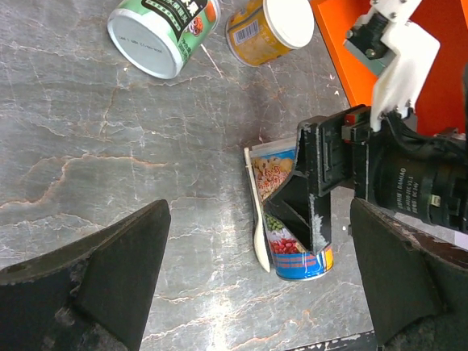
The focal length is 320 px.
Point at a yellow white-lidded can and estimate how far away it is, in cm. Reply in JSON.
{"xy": [273, 26], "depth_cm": 29.8}
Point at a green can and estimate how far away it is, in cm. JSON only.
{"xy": [164, 20], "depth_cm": 22.9}
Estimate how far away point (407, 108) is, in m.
0.224
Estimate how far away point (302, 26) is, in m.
0.322
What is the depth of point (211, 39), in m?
0.334
